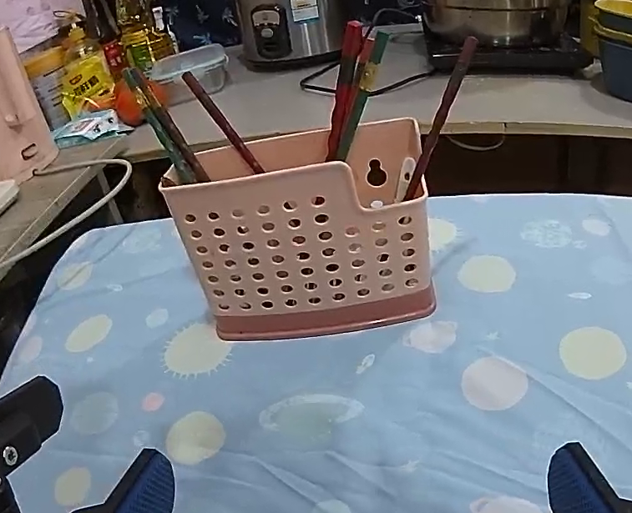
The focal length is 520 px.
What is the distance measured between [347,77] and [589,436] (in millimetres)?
269

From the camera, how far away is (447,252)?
466mm

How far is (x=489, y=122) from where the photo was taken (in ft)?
2.09

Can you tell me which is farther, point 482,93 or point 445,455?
point 482,93

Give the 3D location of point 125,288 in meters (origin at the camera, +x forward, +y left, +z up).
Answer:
(0.525, 0.203, -0.030)

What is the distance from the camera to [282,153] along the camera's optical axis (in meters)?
0.40

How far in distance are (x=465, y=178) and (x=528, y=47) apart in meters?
0.26

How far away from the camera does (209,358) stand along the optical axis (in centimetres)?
41.6

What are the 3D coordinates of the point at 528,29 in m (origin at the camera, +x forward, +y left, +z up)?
(0.749, -0.338, 0.387)

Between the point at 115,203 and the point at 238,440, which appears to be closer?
the point at 238,440

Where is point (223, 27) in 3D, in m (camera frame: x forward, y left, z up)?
(1.251, 0.249, 0.601)

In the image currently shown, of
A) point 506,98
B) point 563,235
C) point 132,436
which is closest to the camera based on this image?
point 132,436

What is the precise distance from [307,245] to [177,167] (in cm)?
12.1

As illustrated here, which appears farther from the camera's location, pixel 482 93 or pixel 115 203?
pixel 115 203

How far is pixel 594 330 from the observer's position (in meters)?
0.35

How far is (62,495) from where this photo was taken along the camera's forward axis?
0.32 metres

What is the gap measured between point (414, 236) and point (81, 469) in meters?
0.31

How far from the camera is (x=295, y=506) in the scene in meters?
0.29

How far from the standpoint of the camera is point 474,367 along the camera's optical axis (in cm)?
35.2

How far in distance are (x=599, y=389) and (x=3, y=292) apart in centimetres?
75.6

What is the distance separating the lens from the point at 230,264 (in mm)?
389

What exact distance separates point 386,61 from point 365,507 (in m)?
0.83

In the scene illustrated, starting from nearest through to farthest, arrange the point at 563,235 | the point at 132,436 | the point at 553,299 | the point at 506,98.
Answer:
1. the point at 132,436
2. the point at 553,299
3. the point at 563,235
4. the point at 506,98
